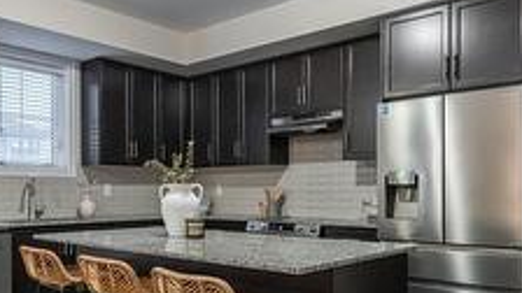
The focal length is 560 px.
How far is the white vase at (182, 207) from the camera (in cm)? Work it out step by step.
Edges: (182, 183), (182, 238)
True span ≈ 31.8 cm
Span in pixels = 238 - 183 = 55 px
Depth = focal length * true span / span in pixels = 560 * 31.8 / 55 = 323.8 cm
